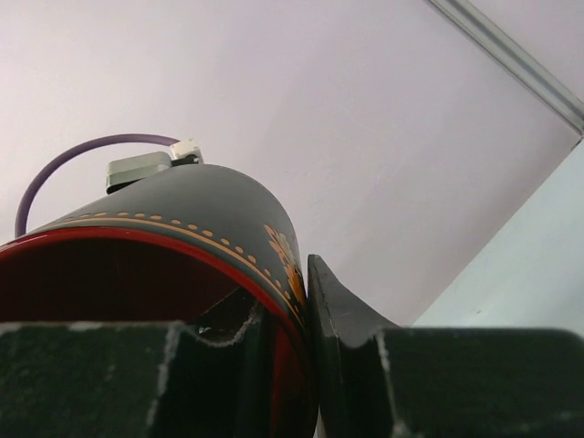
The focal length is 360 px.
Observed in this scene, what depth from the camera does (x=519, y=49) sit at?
0.590 m

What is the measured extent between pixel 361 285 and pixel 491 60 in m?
0.478

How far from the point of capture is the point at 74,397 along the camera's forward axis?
0.030m

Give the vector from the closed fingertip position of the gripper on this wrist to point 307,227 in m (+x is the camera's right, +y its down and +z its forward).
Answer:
(0.023, -0.005, 0.560)

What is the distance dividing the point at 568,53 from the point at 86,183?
0.882 m

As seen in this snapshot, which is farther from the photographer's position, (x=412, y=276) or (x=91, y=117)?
(x=412, y=276)

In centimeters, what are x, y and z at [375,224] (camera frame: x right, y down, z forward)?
(15.6, 0.5, 70.5)

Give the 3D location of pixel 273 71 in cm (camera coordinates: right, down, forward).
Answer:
(-4.1, -26.5, 63.0)

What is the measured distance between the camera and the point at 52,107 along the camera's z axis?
0.649 metres

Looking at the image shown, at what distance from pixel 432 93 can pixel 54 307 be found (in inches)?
25.98

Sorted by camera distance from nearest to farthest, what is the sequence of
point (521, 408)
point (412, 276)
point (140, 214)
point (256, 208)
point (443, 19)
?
point (521, 408)
point (140, 214)
point (256, 208)
point (443, 19)
point (412, 276)

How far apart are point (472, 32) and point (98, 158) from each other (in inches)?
27.73

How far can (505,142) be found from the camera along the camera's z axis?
2.156 feet

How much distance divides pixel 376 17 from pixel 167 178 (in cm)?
60.0

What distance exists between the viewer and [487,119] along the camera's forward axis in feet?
2.122

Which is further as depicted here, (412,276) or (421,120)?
(412,276)

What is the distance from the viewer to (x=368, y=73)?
62.8 centimetres

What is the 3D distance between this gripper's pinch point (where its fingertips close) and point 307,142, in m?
0.540

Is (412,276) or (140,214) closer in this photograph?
(140,214)

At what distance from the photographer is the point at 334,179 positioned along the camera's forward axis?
0.682 m

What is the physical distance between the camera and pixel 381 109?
64.5cm

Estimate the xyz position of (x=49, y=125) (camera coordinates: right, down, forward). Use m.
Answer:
(-0.460, -0.179, 0.659)

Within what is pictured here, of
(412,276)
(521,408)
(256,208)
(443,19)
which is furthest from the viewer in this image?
(412,276)

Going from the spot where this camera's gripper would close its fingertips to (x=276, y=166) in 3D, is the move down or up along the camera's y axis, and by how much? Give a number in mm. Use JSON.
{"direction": "up", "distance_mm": 121}

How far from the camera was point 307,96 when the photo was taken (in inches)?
25.22

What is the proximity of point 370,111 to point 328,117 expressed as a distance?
7.5 centimetres

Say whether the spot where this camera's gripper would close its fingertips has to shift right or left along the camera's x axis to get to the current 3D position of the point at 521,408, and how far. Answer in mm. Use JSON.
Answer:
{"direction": "right", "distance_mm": 20}
